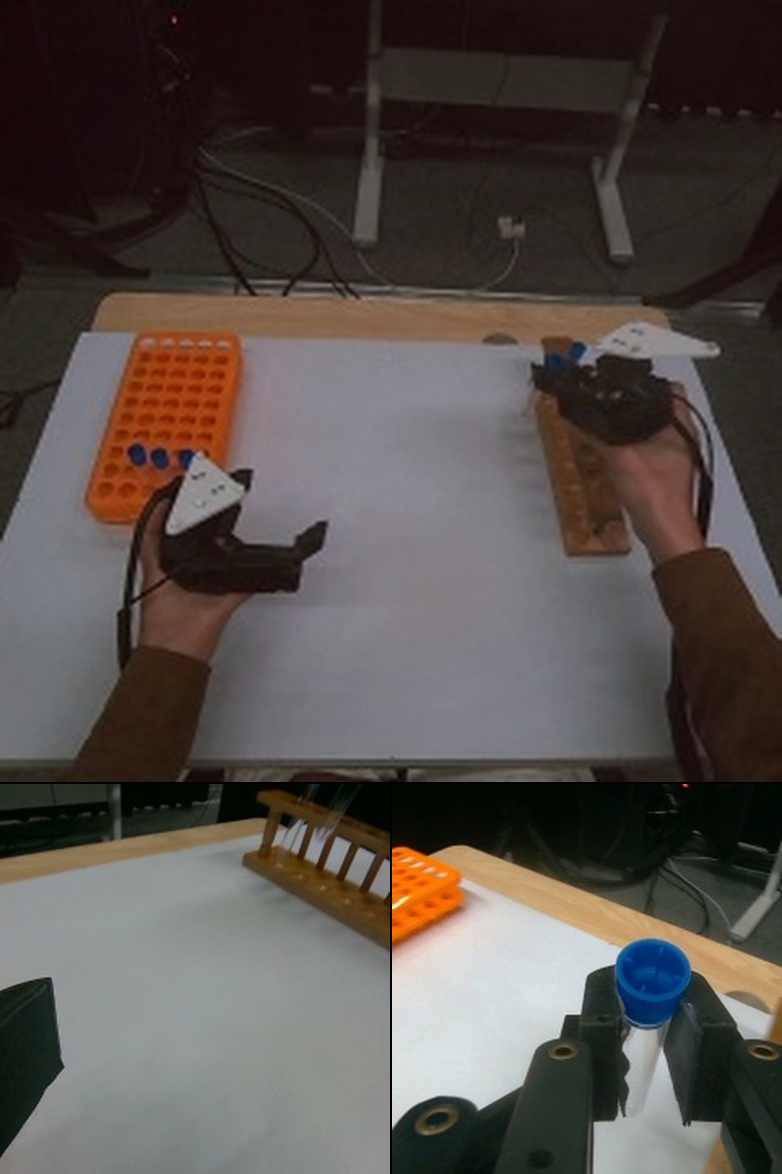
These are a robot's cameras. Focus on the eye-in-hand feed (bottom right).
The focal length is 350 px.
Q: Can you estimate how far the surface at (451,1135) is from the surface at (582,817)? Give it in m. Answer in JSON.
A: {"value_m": 1.59}
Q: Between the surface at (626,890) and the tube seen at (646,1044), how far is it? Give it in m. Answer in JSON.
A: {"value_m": 1.67}
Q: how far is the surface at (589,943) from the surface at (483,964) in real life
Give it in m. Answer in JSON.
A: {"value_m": 0.11}
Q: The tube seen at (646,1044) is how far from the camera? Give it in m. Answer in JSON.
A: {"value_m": 0.09}
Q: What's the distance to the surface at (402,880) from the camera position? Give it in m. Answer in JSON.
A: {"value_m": 0.41}
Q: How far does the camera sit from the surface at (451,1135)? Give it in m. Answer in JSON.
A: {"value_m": 0.05}
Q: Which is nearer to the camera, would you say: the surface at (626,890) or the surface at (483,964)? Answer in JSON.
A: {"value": "surface at (483,964)"}
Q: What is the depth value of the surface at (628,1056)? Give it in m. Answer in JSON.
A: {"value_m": 0.10}
